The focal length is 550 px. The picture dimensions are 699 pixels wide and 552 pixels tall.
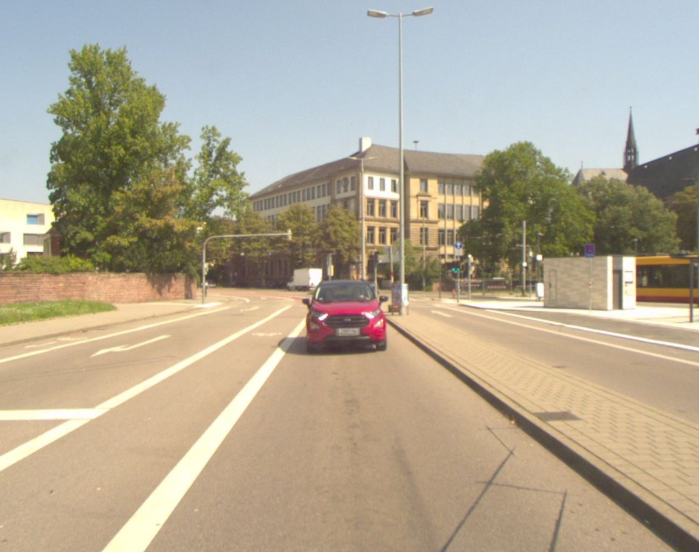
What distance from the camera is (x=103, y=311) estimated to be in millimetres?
27564

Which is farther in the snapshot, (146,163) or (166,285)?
(146,163)

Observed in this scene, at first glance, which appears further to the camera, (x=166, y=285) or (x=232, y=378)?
(x=166, y=285)

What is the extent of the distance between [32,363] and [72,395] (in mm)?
4409

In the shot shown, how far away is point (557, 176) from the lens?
76717mm

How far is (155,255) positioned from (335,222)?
132ft

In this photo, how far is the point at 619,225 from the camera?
77.9 metres

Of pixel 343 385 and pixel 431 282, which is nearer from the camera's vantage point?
pixel 343 385

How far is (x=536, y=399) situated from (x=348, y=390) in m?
2.74

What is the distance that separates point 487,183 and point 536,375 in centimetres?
7283

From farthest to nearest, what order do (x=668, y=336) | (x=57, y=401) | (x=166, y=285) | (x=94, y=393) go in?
(x=166, y=285)
(x=668, y=336)
(x=94, y=393)
(x=57, y=401)

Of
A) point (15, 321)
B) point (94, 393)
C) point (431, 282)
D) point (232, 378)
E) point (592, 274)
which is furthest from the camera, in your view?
point (431, 282)

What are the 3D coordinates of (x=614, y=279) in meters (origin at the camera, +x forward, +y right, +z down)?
(29.39, 13.52, 0.21)

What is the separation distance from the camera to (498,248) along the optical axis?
77.9 metres

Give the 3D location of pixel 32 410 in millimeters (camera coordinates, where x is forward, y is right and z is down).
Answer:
(7430, -4501, 1898)

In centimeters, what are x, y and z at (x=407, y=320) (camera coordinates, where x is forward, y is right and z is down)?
(2129, 211, 173)

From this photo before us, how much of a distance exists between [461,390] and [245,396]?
127 inches

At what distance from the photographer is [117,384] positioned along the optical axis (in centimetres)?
932

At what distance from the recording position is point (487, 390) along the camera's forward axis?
7893 mm

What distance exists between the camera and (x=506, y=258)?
8037 centimetres

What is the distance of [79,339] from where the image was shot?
17375mm

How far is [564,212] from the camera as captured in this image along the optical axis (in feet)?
249

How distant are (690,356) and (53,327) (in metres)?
20.3
